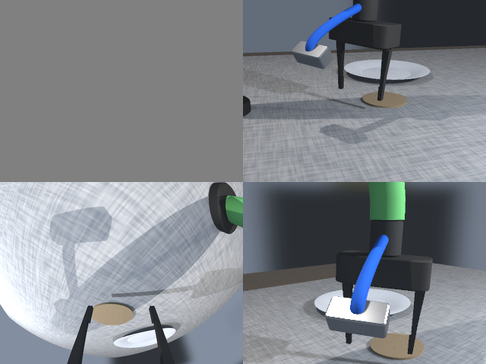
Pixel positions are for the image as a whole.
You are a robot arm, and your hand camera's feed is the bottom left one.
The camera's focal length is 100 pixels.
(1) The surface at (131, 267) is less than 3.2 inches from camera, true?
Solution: no
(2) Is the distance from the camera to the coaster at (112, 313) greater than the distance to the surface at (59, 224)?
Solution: yes
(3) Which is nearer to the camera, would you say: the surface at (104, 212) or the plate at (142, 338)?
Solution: the surface at (104, 212)
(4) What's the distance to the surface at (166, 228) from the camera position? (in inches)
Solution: about 3.9 inches
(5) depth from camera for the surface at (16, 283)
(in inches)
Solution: about 5.3 inches
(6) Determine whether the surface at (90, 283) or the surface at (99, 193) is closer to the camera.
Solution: the surface at (99, 193)
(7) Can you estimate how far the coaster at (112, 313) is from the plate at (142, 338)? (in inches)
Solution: about 9.2 inches
